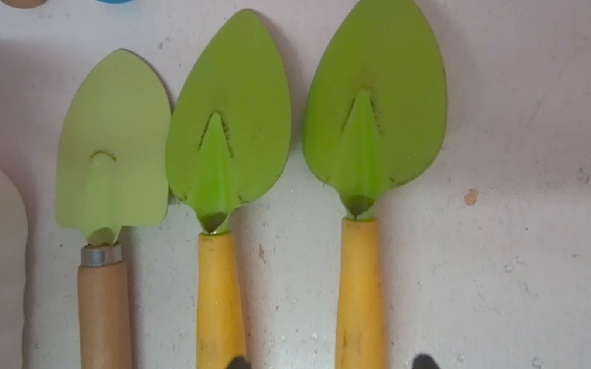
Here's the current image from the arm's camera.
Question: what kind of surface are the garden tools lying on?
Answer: they're on a plain, pale surface with a few small marks and specks on it.

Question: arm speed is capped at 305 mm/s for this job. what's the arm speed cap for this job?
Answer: the arm speed is capped at 305 mm/s.

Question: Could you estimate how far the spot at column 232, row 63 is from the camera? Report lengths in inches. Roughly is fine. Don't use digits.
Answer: eight inches

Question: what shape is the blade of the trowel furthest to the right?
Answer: it's a rounded oval that comes to a soft point, a bit like a leaf.

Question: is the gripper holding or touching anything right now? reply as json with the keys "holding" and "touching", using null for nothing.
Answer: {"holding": null, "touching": null}

